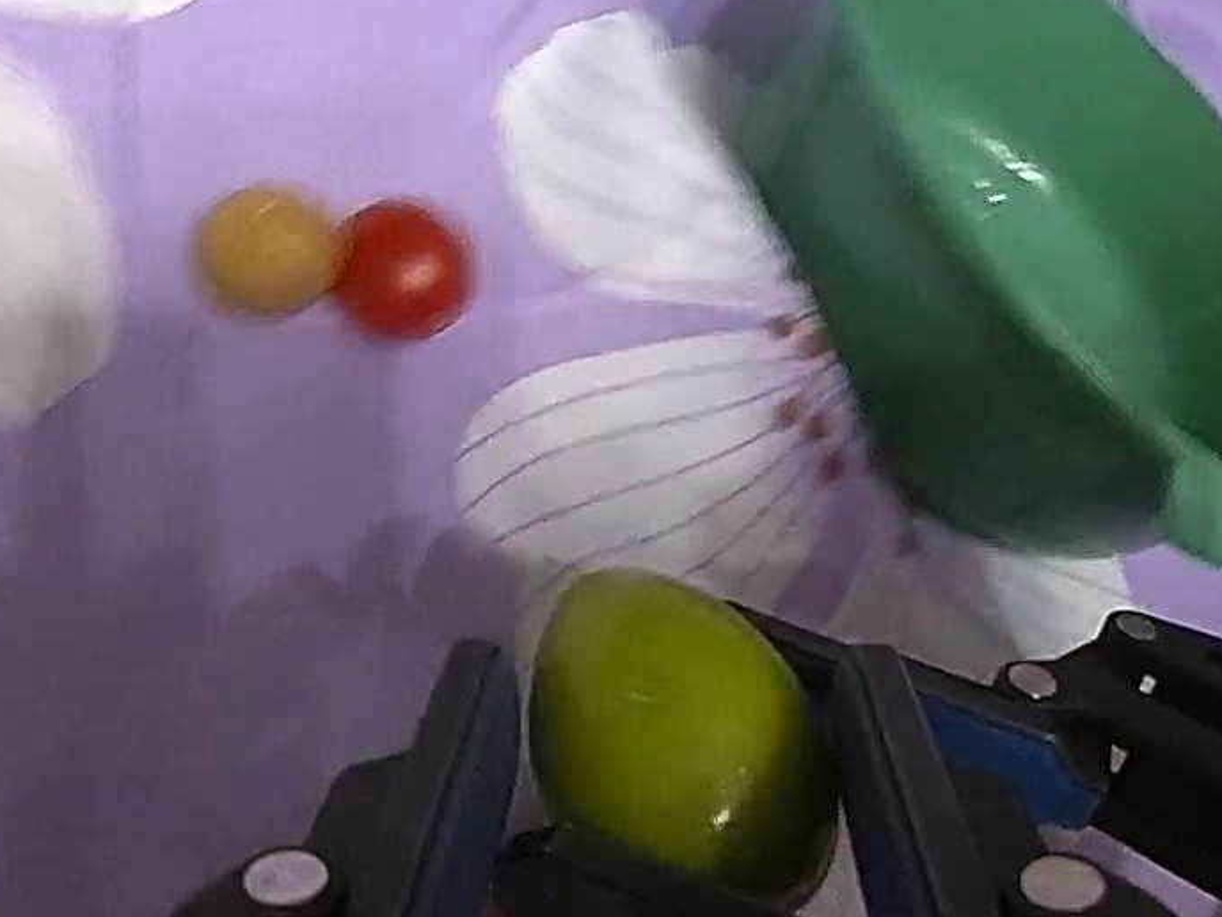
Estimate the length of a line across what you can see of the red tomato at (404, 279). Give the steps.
Real size: about 2.8 cm
Edges: (392, 343), (420, 203)
Size in pixels = sqrt((420 - 392)^2 + (343 - 203)^2) = 143 px
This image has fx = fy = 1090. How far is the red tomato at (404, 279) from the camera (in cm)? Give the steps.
Distance = focal length * real size / size in pixels = 1090 * 2.8 / 143 = 21.3 cm
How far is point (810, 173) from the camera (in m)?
0.252
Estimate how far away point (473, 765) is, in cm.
9.7
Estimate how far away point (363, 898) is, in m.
0.076
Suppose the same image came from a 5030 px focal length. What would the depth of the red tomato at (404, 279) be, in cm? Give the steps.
Distance = focal length * real size / size in pixels = 5030 * 2.8 / 143 = 98.5 cm
